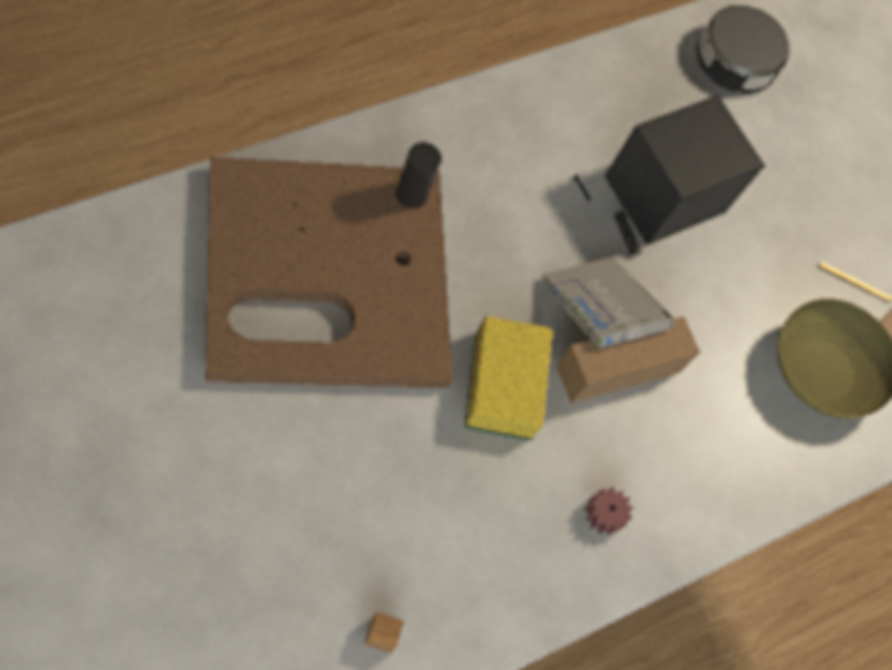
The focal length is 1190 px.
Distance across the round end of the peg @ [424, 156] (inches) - 1 inch
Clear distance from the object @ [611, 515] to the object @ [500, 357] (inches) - 3 inches
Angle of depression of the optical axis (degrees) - 63°
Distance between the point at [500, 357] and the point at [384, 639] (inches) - 10 inches
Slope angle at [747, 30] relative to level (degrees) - 0°
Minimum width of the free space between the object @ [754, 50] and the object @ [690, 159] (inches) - 3 inches
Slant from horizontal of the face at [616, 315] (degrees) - 30°
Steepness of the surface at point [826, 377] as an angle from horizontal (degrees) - 0°
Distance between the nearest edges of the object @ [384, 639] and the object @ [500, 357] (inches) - 7 inches
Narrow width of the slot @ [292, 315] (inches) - 2 inches
